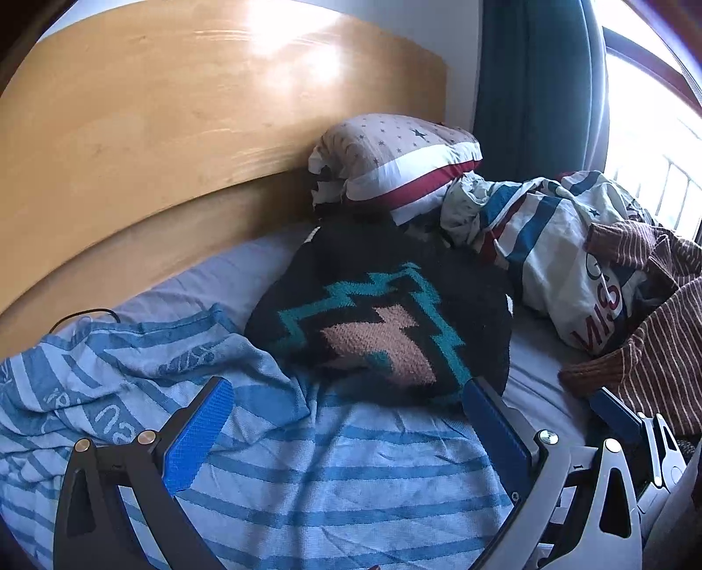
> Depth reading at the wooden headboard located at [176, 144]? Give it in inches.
12.7
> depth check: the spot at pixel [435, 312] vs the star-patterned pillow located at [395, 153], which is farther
star-patterned pillow located at [395, 153]
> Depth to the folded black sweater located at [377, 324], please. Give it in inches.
10.4
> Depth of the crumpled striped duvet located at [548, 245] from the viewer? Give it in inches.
15.0
